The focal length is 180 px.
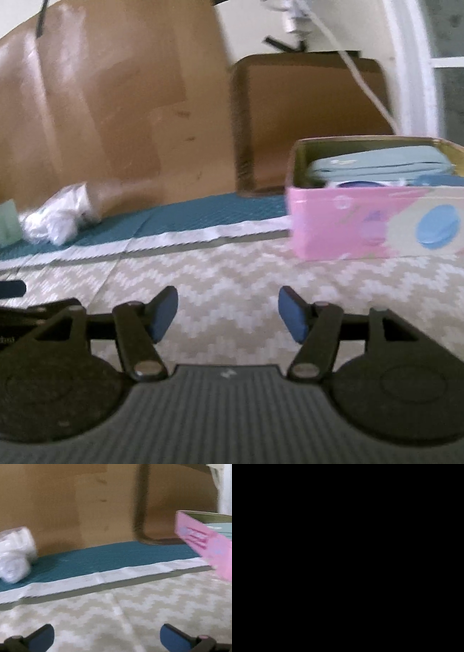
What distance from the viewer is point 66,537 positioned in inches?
18.81

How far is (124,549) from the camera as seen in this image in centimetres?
42.0

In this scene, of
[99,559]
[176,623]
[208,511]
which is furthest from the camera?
[208,511]

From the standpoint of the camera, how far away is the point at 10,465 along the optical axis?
358 mm

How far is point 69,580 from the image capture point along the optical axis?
0.951ft

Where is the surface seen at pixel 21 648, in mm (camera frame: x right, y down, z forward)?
(-47, 43, 73)

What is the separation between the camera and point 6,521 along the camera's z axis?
40.8cm

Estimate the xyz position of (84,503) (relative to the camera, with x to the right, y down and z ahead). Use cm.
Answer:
(-8.3, -14.6, 46.3)

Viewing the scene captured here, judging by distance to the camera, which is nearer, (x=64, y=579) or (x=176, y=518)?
(x=64, y=579)

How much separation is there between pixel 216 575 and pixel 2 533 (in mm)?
427

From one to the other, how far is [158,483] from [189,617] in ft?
1.364

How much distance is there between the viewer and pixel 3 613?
207 mm

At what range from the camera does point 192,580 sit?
0.272m

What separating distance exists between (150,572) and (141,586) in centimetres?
5.1

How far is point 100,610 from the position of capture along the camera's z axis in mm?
216

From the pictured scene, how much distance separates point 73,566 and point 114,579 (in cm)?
10.1

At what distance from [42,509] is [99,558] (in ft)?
0.684

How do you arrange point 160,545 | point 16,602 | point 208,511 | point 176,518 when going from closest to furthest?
1. point 16,602
2. point 160,545
3. point 176,518
4. point 208,511

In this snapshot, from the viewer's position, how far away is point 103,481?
1.502 feet

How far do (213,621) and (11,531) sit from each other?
15.60 inches

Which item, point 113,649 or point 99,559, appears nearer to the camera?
point 113,649

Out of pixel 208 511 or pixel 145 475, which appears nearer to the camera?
pixel 145 475

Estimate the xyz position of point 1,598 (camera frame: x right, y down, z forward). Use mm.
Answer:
(-183, 59, 243)
